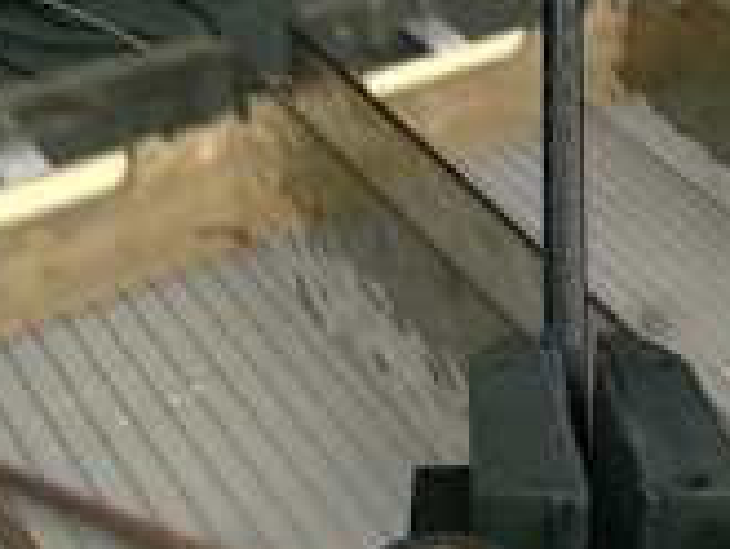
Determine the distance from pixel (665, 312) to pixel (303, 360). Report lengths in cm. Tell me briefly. Roughly 13.4 cm.
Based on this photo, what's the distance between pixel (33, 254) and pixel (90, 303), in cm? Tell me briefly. 2.4 cm or so.
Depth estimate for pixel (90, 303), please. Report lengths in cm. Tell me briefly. I'd say 33.5 cm.
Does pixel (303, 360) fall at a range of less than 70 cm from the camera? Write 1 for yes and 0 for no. 1
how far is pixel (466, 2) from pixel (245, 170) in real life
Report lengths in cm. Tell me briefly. Looks like 11.1 cm.
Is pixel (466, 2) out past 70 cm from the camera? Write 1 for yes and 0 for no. 0
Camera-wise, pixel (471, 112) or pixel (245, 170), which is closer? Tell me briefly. The nearer one is pixel (245, 170).
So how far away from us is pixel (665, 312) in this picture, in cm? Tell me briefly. Its depth is about 34.5 cm.
